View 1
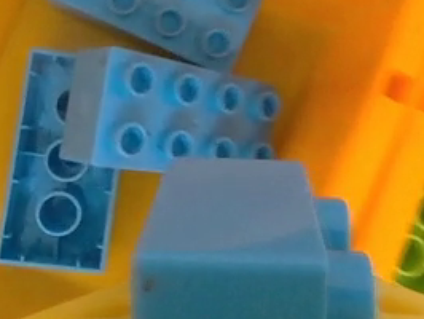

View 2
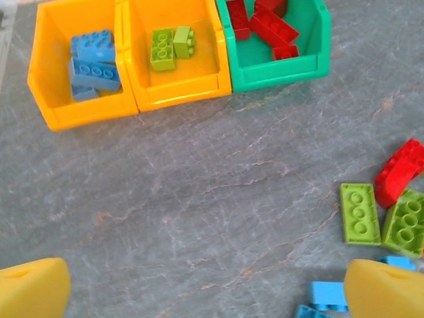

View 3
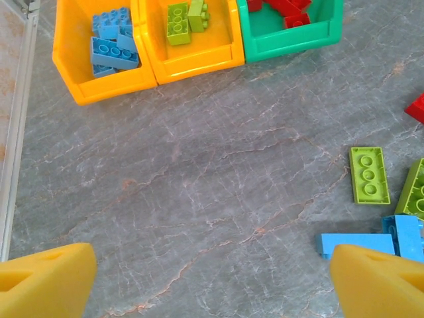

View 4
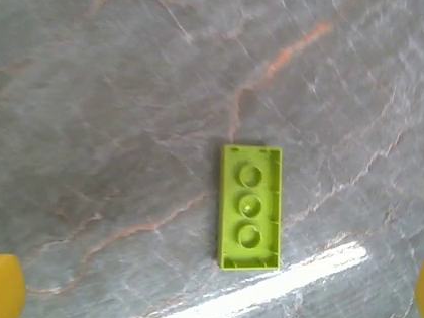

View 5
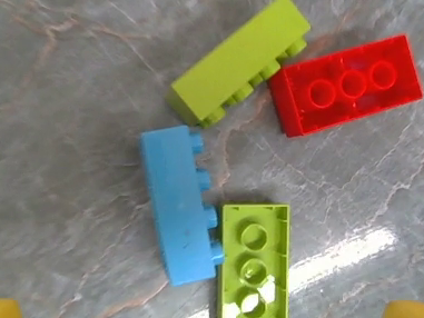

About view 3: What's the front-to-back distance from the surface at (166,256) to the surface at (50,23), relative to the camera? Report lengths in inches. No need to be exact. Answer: The additional distance from the camera to the surface at (50,23), beyond the surface at (166,256), is 7 inches.
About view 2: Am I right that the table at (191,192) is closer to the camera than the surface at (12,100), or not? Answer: yes
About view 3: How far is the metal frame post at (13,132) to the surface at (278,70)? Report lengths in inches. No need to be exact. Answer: The Euclidean distance from the metal frame post at (13,132) to the surface at (278,70) measures 17 inches.
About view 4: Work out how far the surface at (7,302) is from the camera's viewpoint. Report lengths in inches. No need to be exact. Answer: The distance between the lens and the surface at (7,302) is 4 inches.
